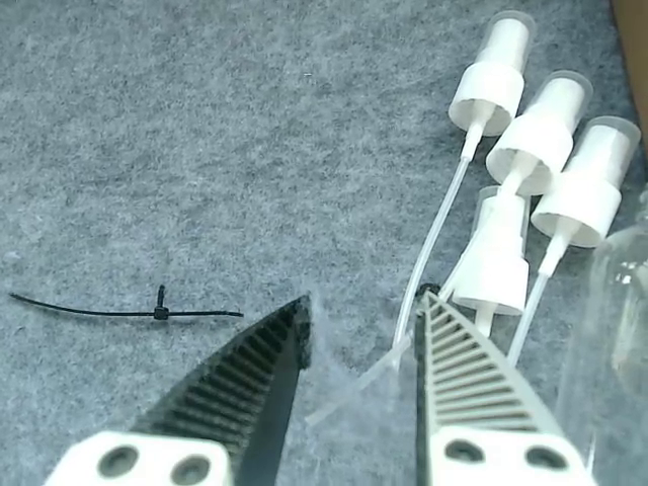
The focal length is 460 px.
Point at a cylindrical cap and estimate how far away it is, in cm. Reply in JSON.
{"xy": [511, 29], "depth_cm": 16.5}
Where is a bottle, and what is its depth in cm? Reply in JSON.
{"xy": [601, 409], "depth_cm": 15.0}
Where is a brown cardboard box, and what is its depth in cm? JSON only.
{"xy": [635, 56], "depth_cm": 16.2}
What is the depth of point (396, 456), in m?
0.159
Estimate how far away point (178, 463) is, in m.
0.071
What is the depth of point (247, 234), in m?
0.187
